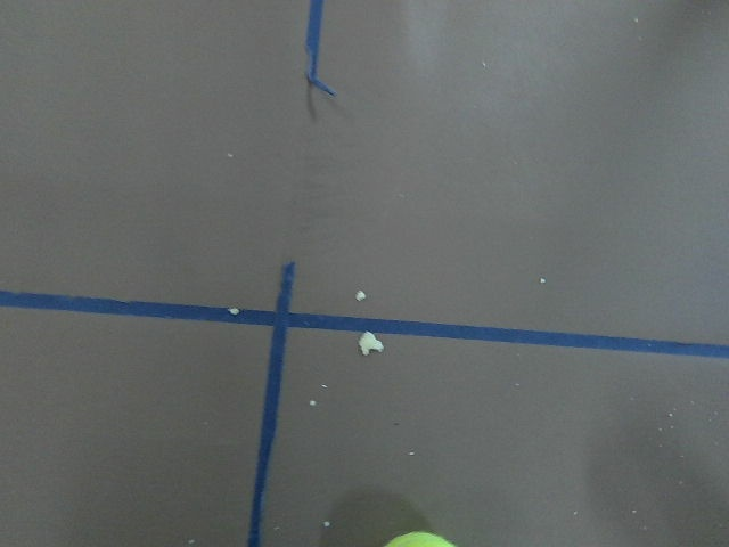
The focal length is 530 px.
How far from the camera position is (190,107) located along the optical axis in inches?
13.32

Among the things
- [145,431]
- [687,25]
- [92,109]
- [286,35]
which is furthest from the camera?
[687,25]

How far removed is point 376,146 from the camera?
0.350m

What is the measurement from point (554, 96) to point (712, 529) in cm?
30.5

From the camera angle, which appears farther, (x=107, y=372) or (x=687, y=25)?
(x=687, y=25)

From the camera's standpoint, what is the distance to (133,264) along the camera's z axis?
31.8 centimetres

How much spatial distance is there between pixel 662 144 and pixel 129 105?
36.4cm

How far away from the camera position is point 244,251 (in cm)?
32.8

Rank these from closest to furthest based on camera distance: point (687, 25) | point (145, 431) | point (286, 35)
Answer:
point (145, 431), point (286, 35), point (687, 25)

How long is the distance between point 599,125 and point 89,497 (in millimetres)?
401

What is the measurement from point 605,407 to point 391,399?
140mm

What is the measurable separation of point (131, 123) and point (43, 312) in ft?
0.414

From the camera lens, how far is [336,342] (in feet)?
1.070

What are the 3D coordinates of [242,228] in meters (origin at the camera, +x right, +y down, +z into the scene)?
(-0.077, -0.030, 0.330)

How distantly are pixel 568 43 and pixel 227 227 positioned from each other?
27.6 cm

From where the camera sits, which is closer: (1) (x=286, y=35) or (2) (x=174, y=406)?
(2) (x=174, y=406)

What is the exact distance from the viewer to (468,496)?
1.052 feet

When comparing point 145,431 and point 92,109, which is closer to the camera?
point 145,431

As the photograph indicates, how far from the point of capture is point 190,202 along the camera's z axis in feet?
1.078

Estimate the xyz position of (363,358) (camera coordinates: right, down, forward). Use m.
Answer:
(-0.001, 0.050, 0.327)

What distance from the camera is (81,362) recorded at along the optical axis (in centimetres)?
30.6

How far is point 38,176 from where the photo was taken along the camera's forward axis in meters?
0.320

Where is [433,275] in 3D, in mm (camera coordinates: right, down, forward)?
(44, -1, 341)
